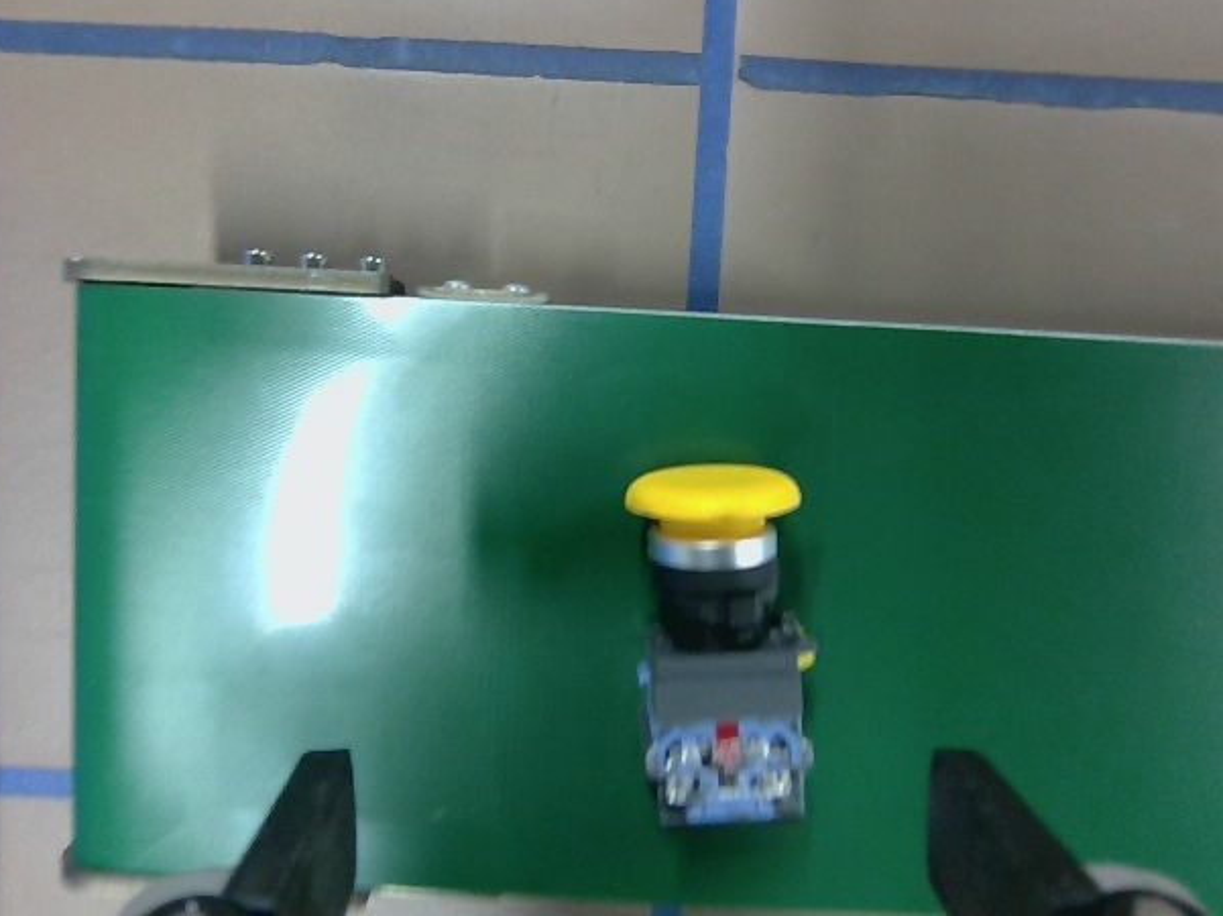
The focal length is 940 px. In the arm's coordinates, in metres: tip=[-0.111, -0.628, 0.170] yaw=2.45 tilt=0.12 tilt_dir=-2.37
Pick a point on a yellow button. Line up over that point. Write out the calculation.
Yellow button: at (696, 499)
Going straight down, the gripper lands at: (626, 663)
Offset right in the image ≈ 0.016 m
Offset up in the image ≈ 0.042 m
Image right, in the arm's axes = (cos(yaw), sin(yaw)) = (cos(2.45), sin(2.45)) = (-0.770, 0.638)
Image up, in the arm's axes = (-sin(yaw), cos(yaw)) = (-0.638, -0.770)
Move = offset right × image right + offset up × image up = 0.016 × (-0.770, 0.638) + 0.042 × (-0.638, -0.770) = (-0.039, -0.022) m
Target = tip + move = (-0.111, -0.628) + (-0.039, -0.022) = (-0.150, -0.650) m
Length of the move = √((-0.039)² + (-0.022)²) = 0.045 m
Lined up already (within 0.02 m)? 0.045 ≥ 0.02, so no
